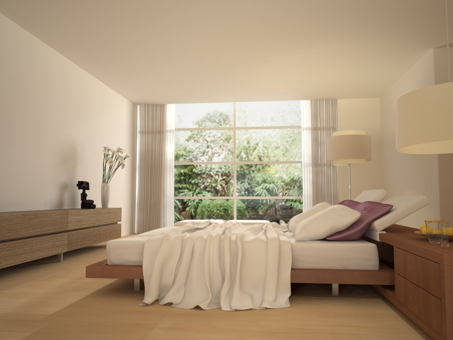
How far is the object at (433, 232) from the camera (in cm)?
248.3
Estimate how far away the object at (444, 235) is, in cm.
233.0
